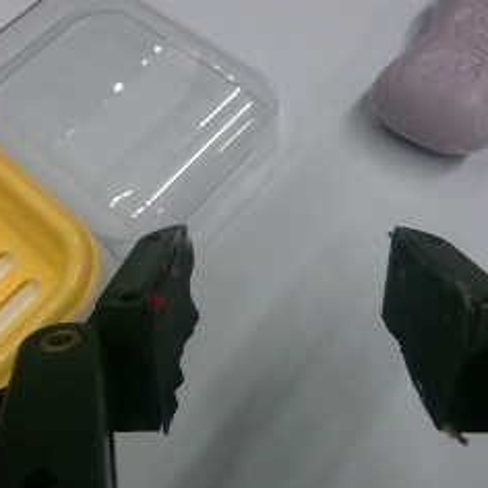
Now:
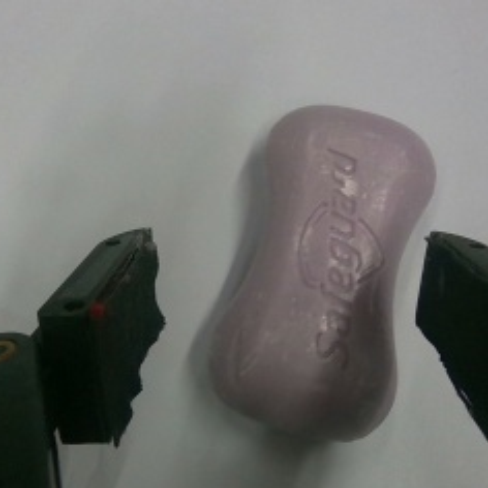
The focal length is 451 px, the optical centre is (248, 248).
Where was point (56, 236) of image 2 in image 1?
[279, 25]
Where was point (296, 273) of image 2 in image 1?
[452, 30]
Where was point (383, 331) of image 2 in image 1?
out of view
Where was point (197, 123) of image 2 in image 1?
out of view
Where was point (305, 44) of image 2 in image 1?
out of view
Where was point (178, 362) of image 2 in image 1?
[341, 109]
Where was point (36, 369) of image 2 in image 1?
on the gripper
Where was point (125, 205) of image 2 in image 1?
[329, 18]
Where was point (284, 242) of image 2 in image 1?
[447, 16]
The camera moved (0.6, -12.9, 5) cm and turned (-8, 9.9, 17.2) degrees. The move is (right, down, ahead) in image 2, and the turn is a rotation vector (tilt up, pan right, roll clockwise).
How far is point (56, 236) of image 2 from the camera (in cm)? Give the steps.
In image 1: (279, 25)
Lens distortion: small
With the camera's turn undone = (279, 25) rotated by (8, -9.9, -17.2) degrees = (117, -50)
Shift in y = -50 - 236 = -286 px
Pixels from centre = -50 - 248 = -298 px
Depth = (focal length × move down - pixels from centre × move ahead) / shift = (451 × (-12.9) - (-298) × 5) / (-286) = (-5817.9 - (-1490)) / (-286) = -4327.9 / (-286) = 15.1 cm
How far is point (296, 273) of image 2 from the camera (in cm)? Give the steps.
In image 1: (452, 30)
Lens distortion: small
With the camera's turn undone = (452, 30) rotated by (8, -9.9, -17.2) degrees = (295, -82)
Shift in y = -82 - 273 = -355 px
Pixels from centre = -82 - 248 = -330 px
Depth = (focal length × move down - pixels from centre × move ahead) / shift = (451 × (-12.9) - (-330) × 5) / (-355) = (-5817.9 - (-1650)) / (-355) = -4167.9 / (-355) = 11.7 cm
